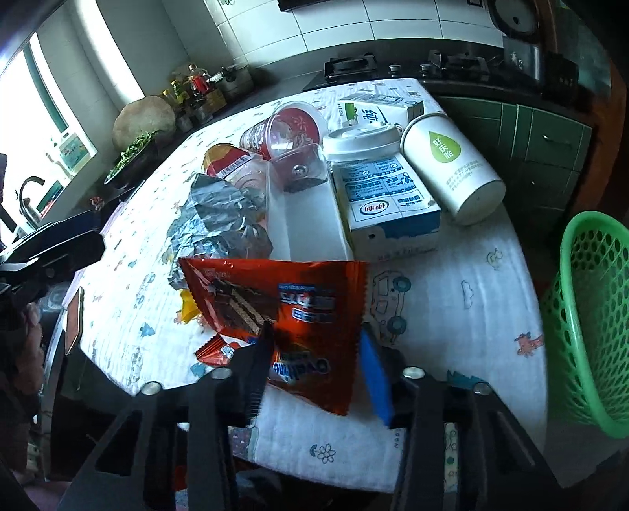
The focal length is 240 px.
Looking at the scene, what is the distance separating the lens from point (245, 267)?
0.350 feet

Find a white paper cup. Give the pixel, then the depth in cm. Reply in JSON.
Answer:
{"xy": [452, 165], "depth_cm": 14.6}

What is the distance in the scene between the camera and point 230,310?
12.7cm

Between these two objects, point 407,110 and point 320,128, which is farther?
point 320,128

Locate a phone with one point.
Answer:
[75, 315]

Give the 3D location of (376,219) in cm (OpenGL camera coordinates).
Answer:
(4.1, 3.1, -15.1)

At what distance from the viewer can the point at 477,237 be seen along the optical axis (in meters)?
0.165

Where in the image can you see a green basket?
[590,315]

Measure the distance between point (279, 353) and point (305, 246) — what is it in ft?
0.353

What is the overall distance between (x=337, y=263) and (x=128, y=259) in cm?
39.4

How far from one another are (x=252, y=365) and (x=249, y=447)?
9.8 cm

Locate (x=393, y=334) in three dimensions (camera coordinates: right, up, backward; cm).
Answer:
(5.1, -4.3, -14.6)

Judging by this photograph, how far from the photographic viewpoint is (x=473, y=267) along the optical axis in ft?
0.500

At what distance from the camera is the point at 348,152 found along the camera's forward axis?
19.8 centimetres

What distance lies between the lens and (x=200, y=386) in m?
0.066

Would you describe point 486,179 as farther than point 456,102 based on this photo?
No

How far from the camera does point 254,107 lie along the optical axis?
0.633m

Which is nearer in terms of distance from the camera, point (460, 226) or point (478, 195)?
point (478, 195)

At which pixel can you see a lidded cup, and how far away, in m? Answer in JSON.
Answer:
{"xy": [362, 142], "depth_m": 0.194}

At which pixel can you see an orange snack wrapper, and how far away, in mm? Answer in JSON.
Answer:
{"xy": [283, 303], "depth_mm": 110}

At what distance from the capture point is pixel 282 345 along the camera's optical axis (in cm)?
11.5

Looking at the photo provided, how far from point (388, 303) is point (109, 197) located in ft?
3.549
